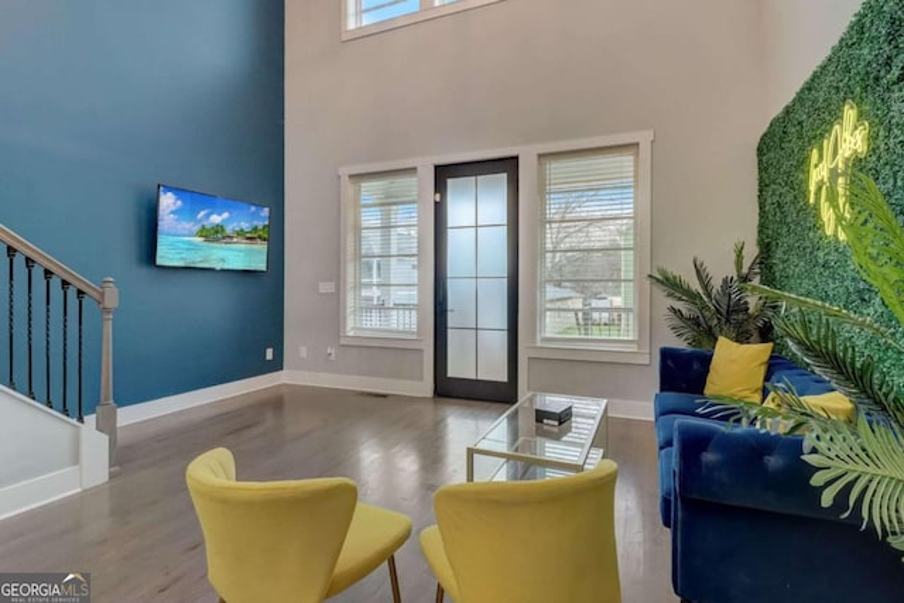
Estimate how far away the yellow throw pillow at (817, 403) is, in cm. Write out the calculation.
Endpoints: (767, 395), (855, 411)
True size ~ 30.1 cm
Size in pixels = sqrt((855 - 767)**2 + (411 - 395)**2) = 89 px
Focal length ~ 460 px
Distance from the camera = focal length * true size / size in pixels = 460 * 30.1 / 89 = 155.6 cm
